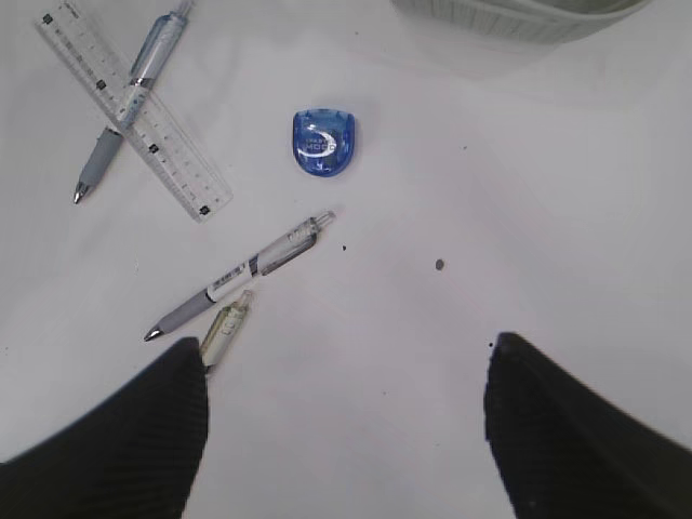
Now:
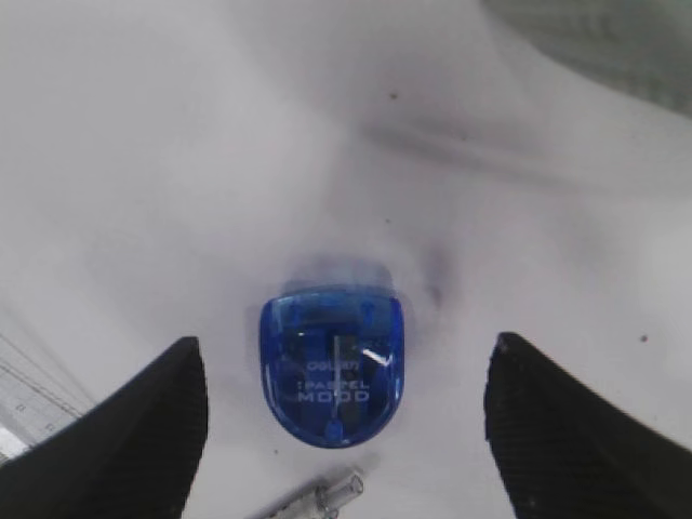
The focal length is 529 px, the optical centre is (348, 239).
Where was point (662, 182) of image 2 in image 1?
[463, 74]
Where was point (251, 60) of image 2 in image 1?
[302, 22]
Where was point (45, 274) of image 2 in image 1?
[210, 107]
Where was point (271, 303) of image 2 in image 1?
[298, 112]
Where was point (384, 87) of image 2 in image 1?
[351, 33]
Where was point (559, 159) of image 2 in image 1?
[420, 63]
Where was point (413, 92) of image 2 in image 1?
[362, 35]
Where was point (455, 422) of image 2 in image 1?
[378, 189]
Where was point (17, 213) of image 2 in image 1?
[205, 81]
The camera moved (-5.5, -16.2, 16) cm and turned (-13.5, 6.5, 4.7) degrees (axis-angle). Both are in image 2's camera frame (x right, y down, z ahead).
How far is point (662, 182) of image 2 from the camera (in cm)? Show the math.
In image 1: (463, 74)
Lens distortion: small
Corrected for the turn = (463, 74) rotated by (13.5, -6.5, -4.7) degrees = (390, -80)
Disparity in x = 390 - 662 = -272 px
Pixels from centre = 390 - 348 = 42 px
Depth = (focal length * move right - pixels from centre * move ahead) / disparity = (529 * (-5.5) - 42 * 16) / (-272) = (-2909.5 - 672) / (-272) = -3581.5 / (-272) = 13.2 cm
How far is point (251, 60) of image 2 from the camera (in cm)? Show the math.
In image 1: (302, 22)
Lens distortion: small
Corrected for the turn = (302, 22) rotated by (13.5, -6.5, -4.7) degrees = (203, -141)
Disparity in y = -141 - 60 = -201 px
Pixels from centre = -141 - 239 = -380 px
Depth = (focal length * move down - pixels from centre * move ahead) / disparity = (529 * (-16.2) - (-380) * 16) / (-201) = (-8569.8 - (-6080)) / (-201) = -2489.8 / (-201) = 12.4 cm
